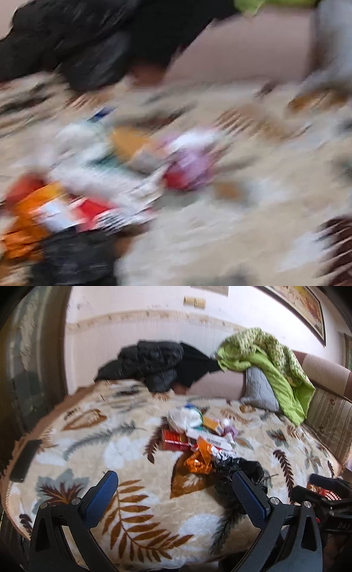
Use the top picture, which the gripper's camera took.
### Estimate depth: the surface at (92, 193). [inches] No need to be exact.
12

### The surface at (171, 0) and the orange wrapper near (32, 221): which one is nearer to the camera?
orange wrapper near (32, 221)

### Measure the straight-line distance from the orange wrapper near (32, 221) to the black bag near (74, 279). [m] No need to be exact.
0.08

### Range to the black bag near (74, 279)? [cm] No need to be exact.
18

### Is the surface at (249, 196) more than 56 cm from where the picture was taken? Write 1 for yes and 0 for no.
0

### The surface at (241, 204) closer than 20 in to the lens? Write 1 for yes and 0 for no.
1

